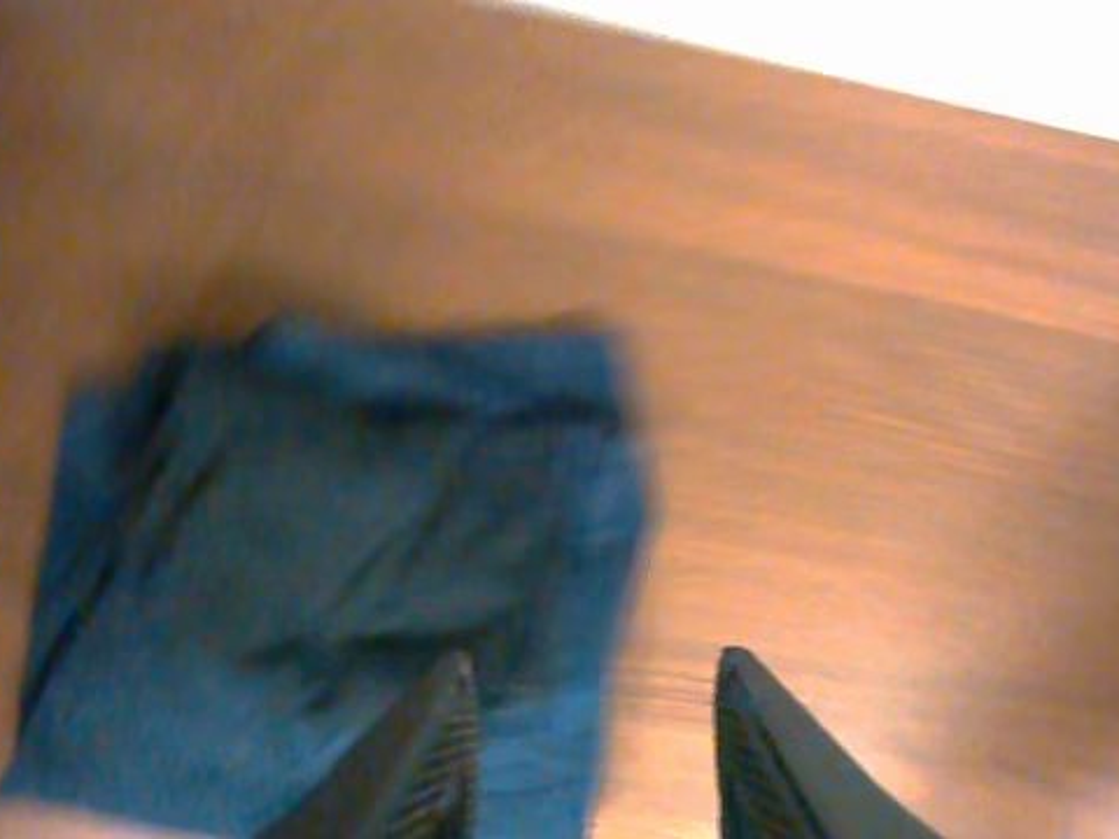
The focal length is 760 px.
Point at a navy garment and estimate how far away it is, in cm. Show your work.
Location: (353, 502)
Edges: (42, 570), (624, 593)
Apparent size = √((624 − 42)² + (593 − 570)²) = 582 px
Real size ≈ 29.6 cm
Distance from the camera = focal length × real size ÷ apparent size = 760 × 29.6 ÷ 582 = 38.7 cm
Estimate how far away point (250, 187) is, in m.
0.438
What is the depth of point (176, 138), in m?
0.438
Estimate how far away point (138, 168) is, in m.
0.432
